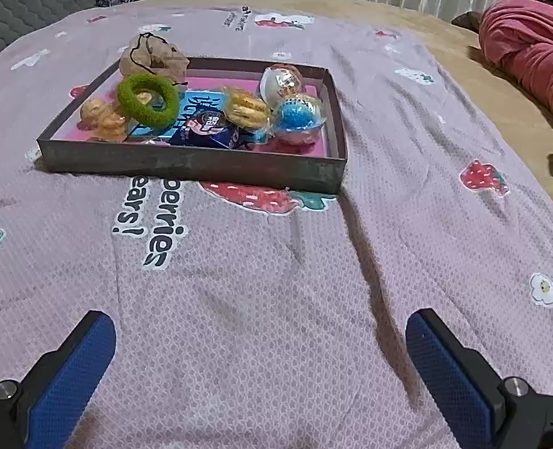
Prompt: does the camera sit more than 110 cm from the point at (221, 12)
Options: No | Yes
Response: No

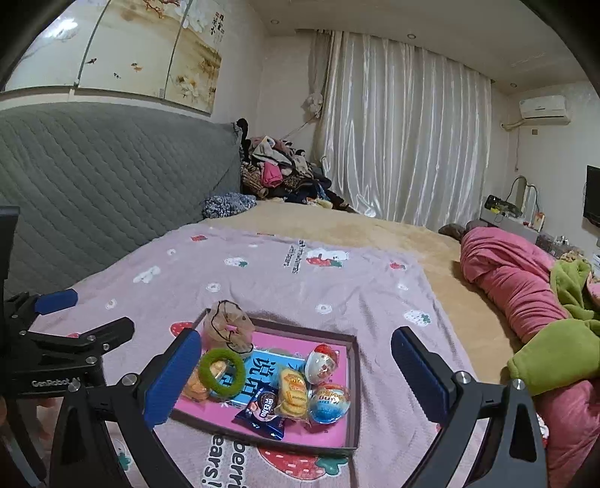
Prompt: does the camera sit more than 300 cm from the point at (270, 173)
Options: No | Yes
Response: No

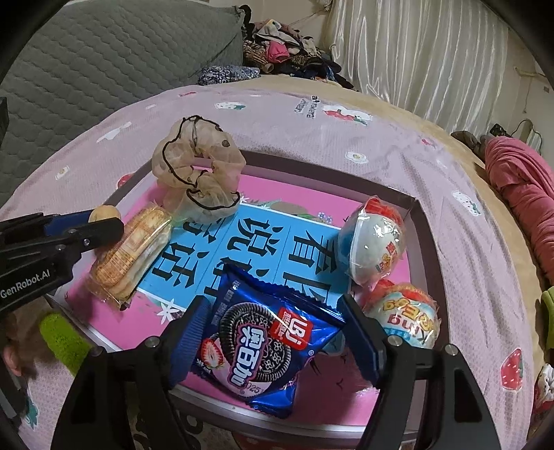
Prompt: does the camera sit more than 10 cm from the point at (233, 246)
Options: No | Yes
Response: Yes

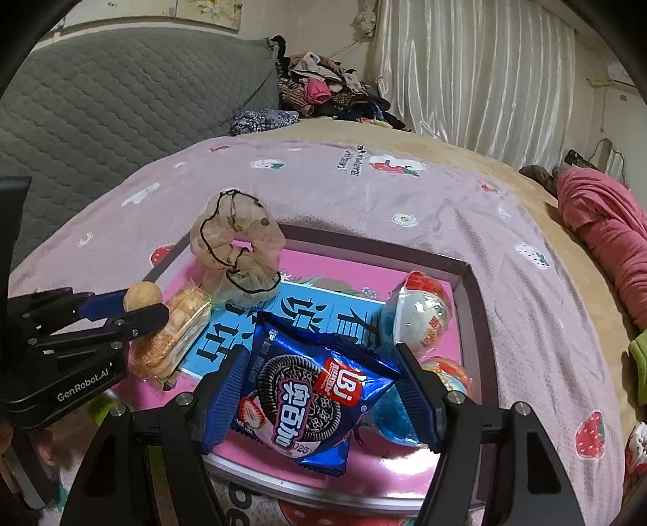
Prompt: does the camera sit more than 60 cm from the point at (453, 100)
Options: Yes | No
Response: Yes

